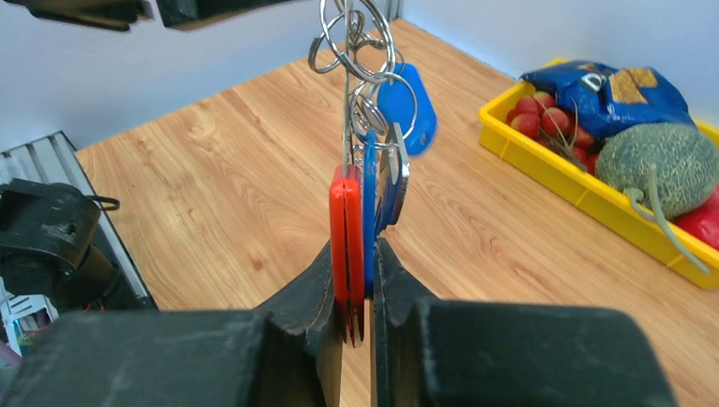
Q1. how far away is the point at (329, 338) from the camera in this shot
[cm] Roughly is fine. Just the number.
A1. 9

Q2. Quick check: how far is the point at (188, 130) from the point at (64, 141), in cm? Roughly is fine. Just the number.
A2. 19

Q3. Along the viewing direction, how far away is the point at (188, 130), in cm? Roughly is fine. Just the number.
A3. 59

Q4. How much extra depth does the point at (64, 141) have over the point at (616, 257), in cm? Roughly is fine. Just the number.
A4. 10

